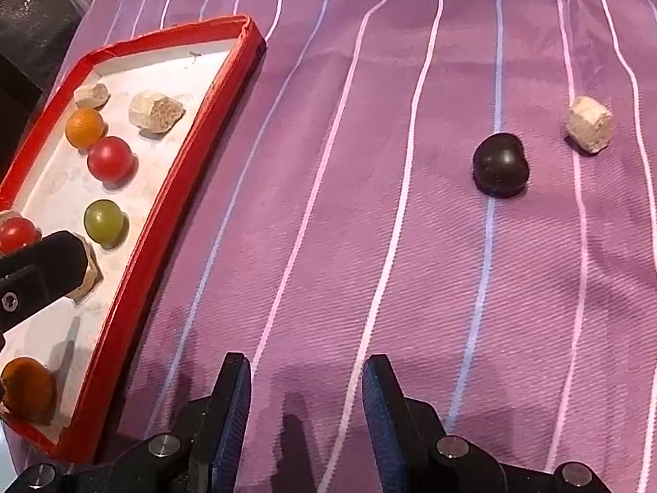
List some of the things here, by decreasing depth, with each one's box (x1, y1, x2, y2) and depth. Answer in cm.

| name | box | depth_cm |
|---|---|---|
| beige chunk | [73, 83, 111, 109] | 31.5 |
| orange round fruit | [65, 107, 106, 151] | 28.4 |
| beige chunk | [128, 91, 185, 135] | 25.5 |
| red cherry tomato | [87, 135, 137, 186] | 24.9 |
| green round fruit | [83, 199, 128, 249] | 22.9 |
| orange round fruit | [1, 357, 56, 424] | 19.3 |
| dark purple round fruit | [473, 133, 530, 197] | 16.4 |
| beige chunk | [566, 96, 614, 154] | 15.6 |

